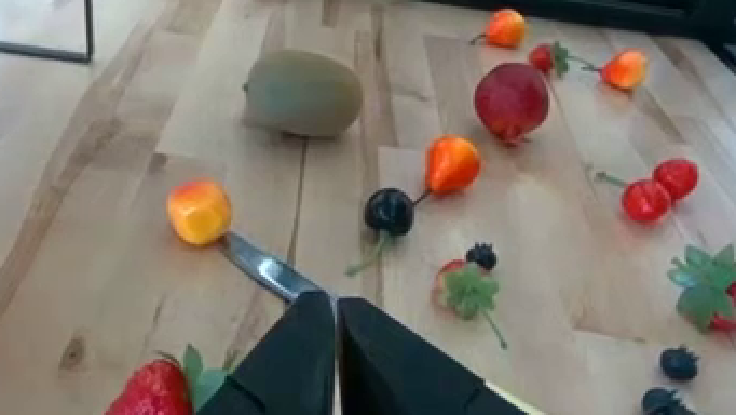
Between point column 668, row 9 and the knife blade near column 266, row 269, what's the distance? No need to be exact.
The distance is about 564 mm.
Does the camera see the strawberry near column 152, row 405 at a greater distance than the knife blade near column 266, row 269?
No
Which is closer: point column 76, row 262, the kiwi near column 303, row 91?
Point column 76, row 262.
